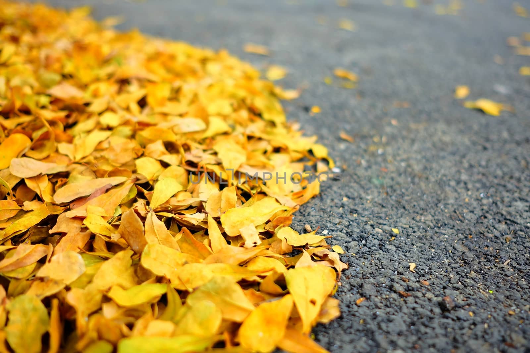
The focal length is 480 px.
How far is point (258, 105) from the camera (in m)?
0.55
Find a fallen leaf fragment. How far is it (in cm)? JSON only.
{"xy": [84, 188], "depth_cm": 39.9}
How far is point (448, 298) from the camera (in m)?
0.35
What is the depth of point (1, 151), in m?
0.42
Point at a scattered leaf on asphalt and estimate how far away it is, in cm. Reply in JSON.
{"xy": [485, 106], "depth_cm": 61.9}
